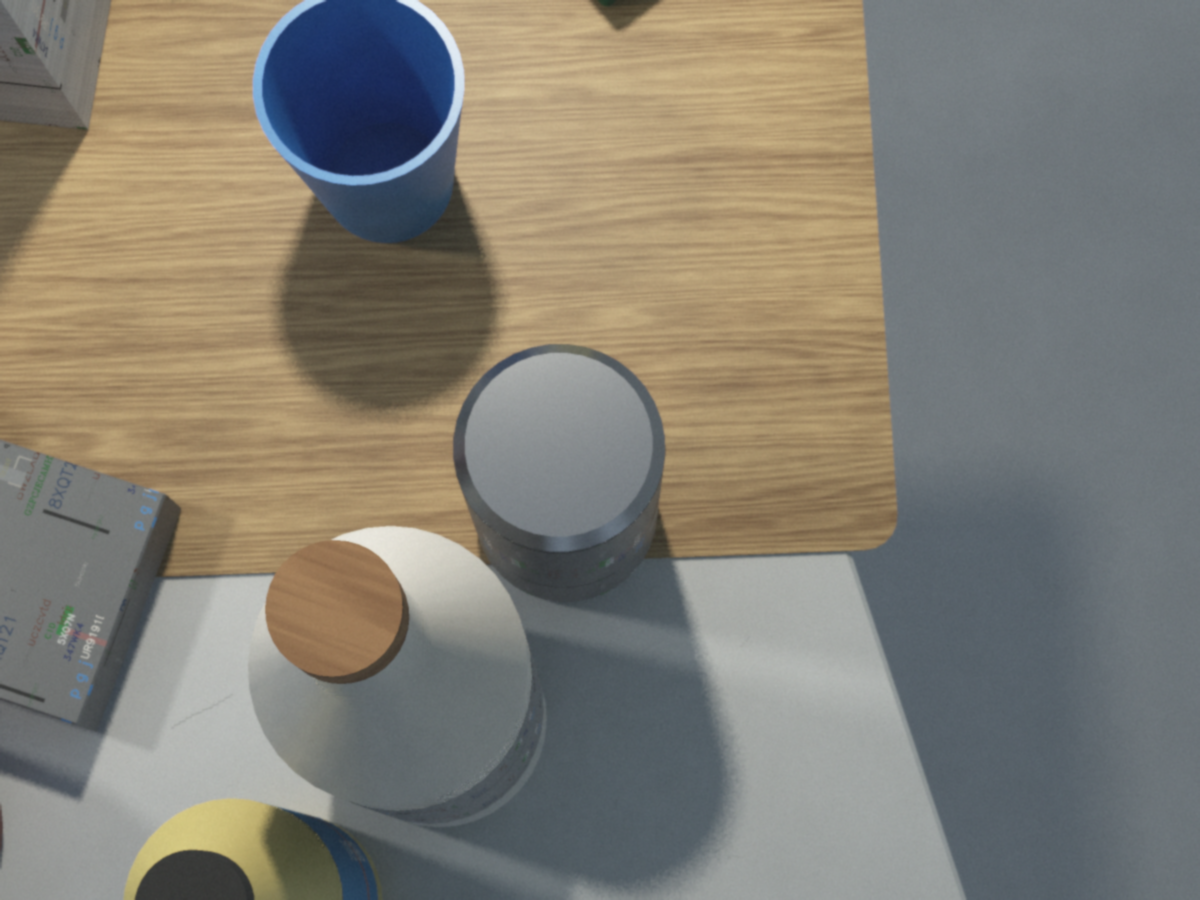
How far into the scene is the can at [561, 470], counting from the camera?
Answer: 64.5 centimetres.
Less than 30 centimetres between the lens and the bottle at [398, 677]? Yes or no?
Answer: No.
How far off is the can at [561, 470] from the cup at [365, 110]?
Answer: 20.5 centimetres.
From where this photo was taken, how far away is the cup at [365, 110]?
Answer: 78.1 centimetres.
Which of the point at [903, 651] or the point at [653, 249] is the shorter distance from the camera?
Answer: The point at [653, 249].
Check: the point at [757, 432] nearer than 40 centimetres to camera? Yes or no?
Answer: No.
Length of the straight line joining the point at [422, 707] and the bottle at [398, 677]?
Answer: 3.3 centimetres.
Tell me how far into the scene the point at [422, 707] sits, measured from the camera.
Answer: 52.7 centimetres.
